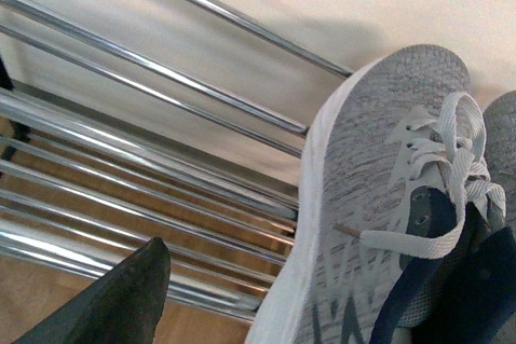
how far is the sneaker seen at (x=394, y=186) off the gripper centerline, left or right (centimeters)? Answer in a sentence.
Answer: Relative to the jaws, the side-to-side position of the sneaker seen at (x=394, y=186) is 3.6 centimeters to the right.
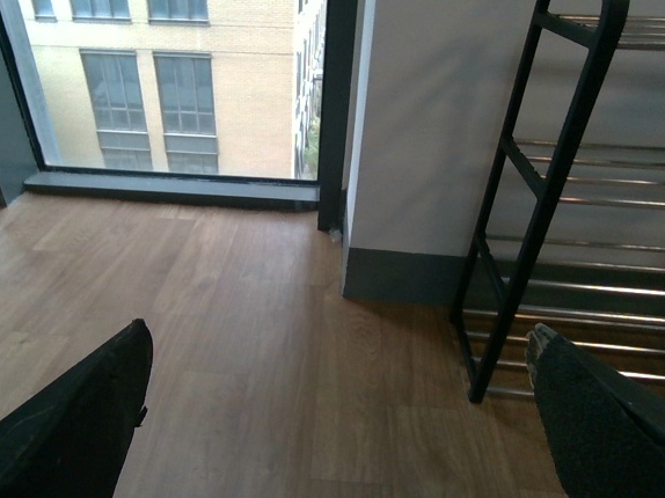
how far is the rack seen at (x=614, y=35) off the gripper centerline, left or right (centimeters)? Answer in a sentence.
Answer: Relative to the jaws, the side-to-side position of the rack seen at (x=614, y=35) is 26.6 centimeters to the right.
